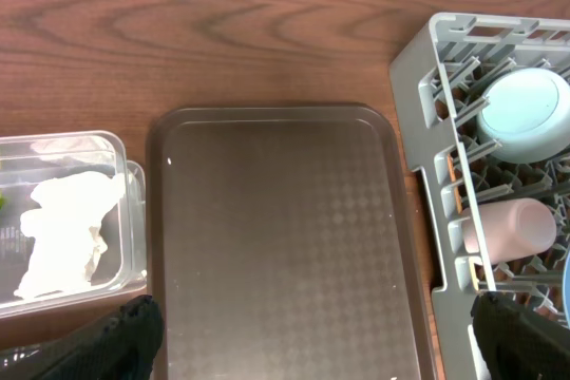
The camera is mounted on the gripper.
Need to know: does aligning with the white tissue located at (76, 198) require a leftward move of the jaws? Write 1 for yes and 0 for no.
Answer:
1
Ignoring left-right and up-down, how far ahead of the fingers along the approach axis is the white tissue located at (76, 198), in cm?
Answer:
22.0 cm
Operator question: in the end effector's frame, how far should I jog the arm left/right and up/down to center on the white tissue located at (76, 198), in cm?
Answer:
left 23.0 cm; down 7.9 cm
